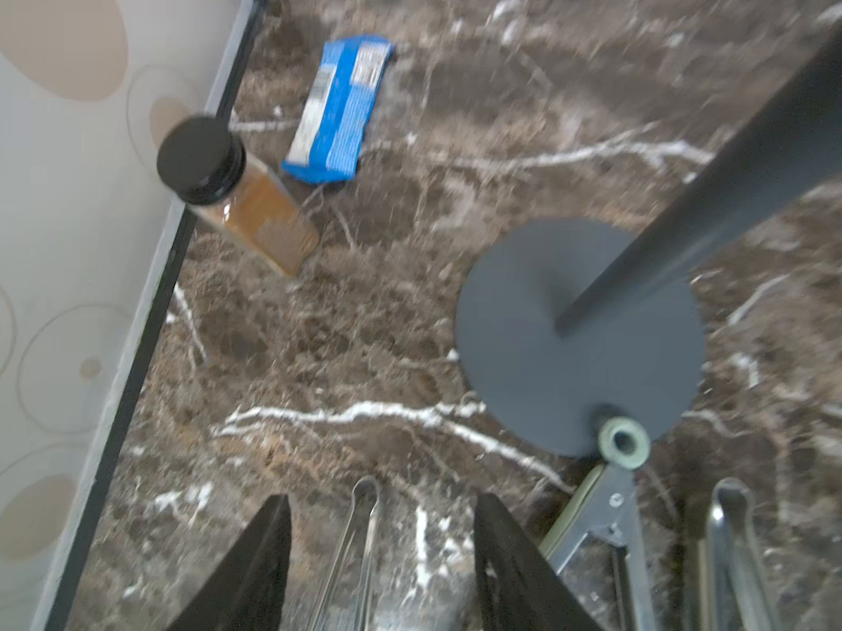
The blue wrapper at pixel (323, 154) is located 9.8 inches from the end effector's fingertips.
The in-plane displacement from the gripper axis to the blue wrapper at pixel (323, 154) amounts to 1.7 inches to the left and 2.6 inches up.
